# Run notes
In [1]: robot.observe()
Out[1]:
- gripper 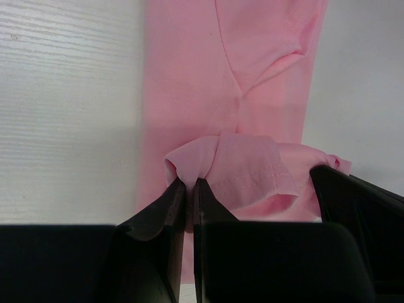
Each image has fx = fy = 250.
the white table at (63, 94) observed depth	17.5cm.
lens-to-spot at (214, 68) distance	19.9cm.
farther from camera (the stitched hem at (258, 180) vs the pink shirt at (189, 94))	The pink shirt.
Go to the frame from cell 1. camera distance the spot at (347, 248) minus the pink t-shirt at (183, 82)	-16.6cm.
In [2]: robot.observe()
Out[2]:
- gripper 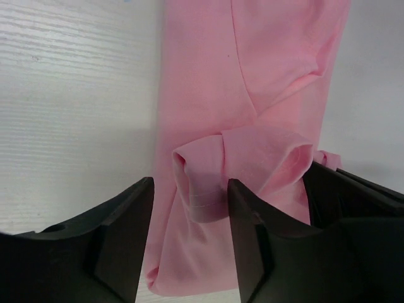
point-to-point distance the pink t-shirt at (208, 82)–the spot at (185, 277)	15.6cm.
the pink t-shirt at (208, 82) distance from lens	18.8cm.
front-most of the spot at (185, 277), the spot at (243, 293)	The spot at (243, 293).
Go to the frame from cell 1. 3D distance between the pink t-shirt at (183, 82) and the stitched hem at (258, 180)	10.2cm.
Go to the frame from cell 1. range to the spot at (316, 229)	3.4cm.
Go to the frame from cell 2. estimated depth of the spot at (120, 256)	8.7cm.
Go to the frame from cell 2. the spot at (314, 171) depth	19.2cm.
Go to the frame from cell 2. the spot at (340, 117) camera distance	26.6cm.
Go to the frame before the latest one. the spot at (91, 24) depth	17.2cm.
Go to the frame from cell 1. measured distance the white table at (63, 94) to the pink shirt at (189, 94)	9.3cm.
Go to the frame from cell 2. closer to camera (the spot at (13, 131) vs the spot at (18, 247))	The spot at (18, 247).
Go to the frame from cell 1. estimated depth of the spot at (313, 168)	19.1cm.
